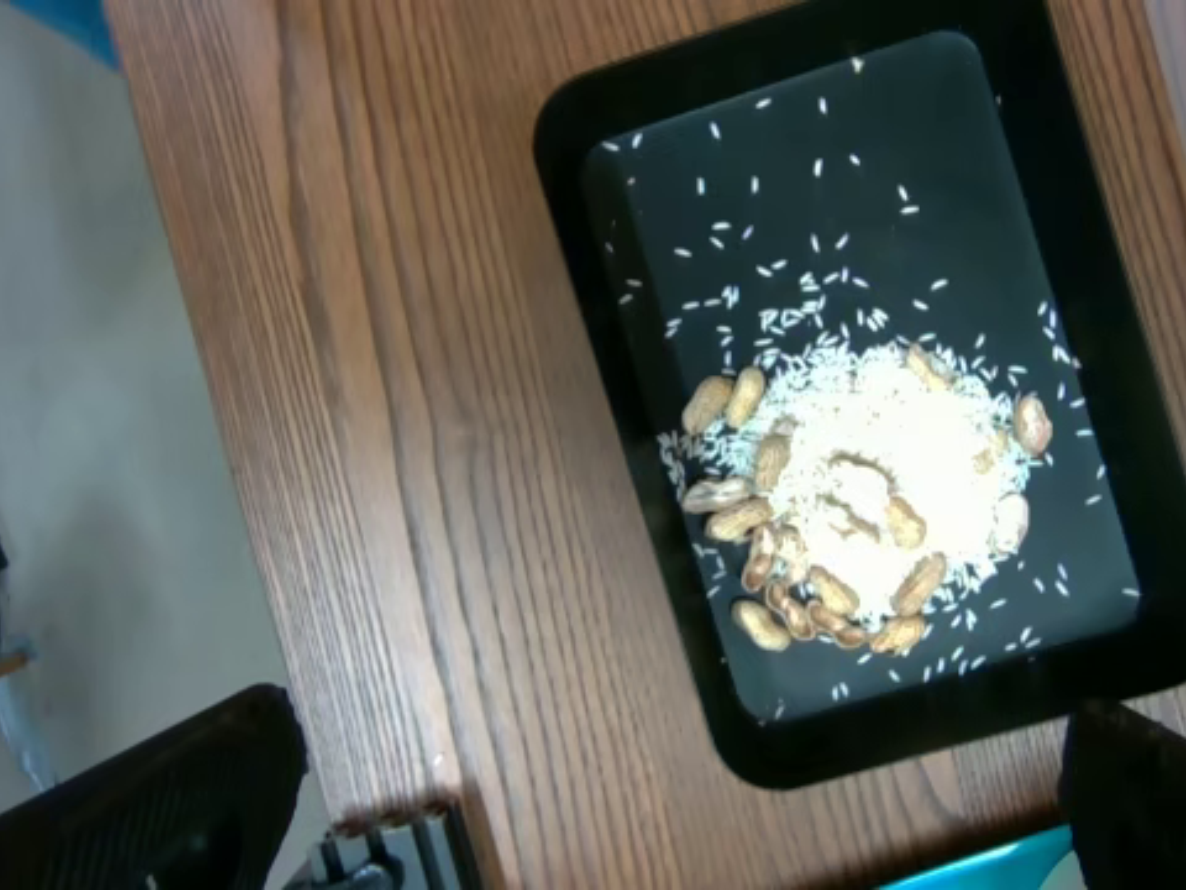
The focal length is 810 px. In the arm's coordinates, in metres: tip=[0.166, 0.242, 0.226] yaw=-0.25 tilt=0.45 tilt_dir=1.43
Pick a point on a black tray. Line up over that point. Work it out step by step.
Black tray: pixel (1130, 644)
Going straight down, the gripper lands at: (710, 524)
Gap right in the picture ≈ 0.165 m
Gap up in the picture ≈ -0.045 m
Picture right, in the arm's axes = (cos(yaw), sin(yaw)) = (cos(-0.25), sin(-0.25)) = (0.969, -0.247)
Picture up, in the arm's axes = (-sin(yaw), cos(yaw)) = (0.247, 0.969)
Move = gap right * picture right + gap up * picture up = 0.165 * (0.969, -0.247) + (-0.045) * (0.247, 0.969) = (0.149, -0.084) m
New position = tip + move = (0.166, 0.242) + (0.149, -0.084) = (0.315, 0.158) m
Length of the move = sqrt(0.149^2 + (-0.084)^2) = 0.171 m
Lined up to begin with (within 0.02 m)? 0.171 >= 0.02, so no
